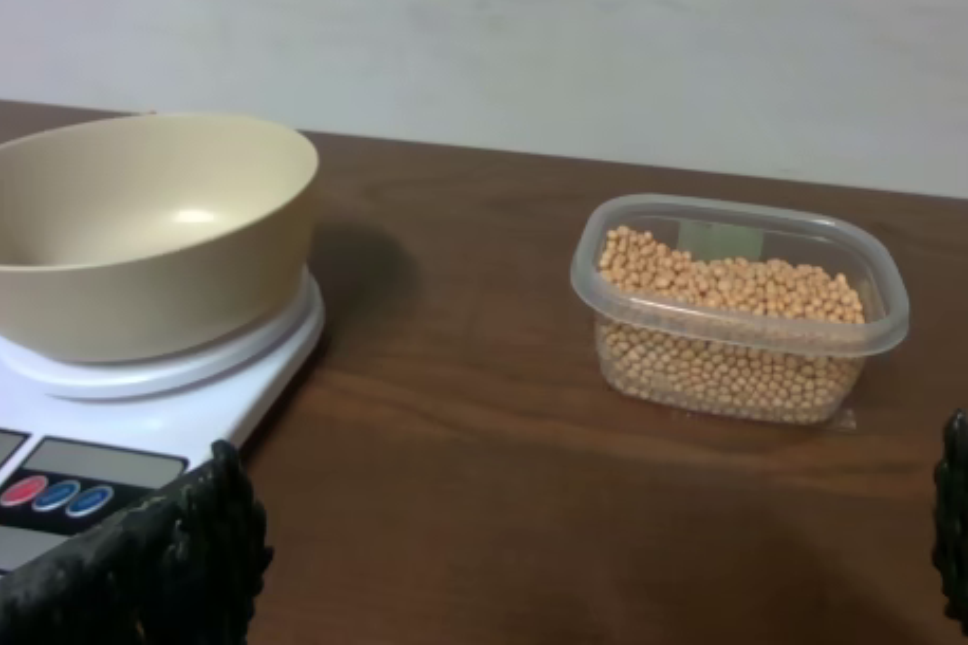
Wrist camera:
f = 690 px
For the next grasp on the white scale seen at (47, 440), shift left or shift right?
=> That's left.
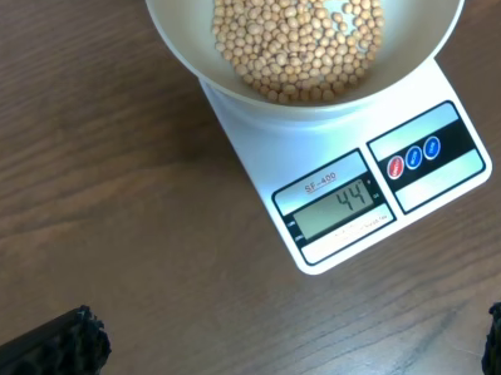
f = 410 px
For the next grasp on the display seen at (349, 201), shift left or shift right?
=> That's right.
